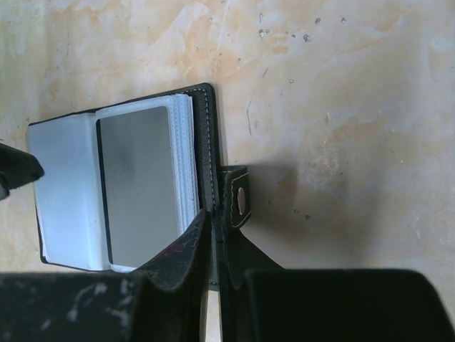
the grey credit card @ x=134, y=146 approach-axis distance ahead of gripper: 38 mm.
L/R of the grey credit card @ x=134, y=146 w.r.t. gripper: Left.
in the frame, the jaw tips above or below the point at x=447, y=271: Above.
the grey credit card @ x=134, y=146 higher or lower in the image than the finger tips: Higher.
